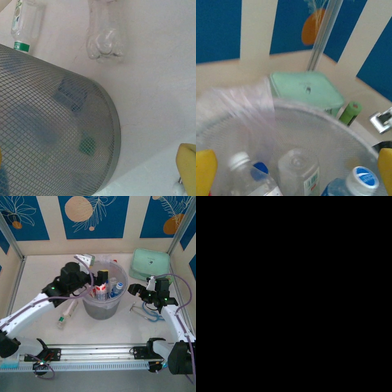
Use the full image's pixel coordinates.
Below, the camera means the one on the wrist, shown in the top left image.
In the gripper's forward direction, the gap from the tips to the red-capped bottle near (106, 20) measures 0.247 m.
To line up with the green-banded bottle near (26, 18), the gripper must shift left.
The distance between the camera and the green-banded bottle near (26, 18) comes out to 0.430 m.
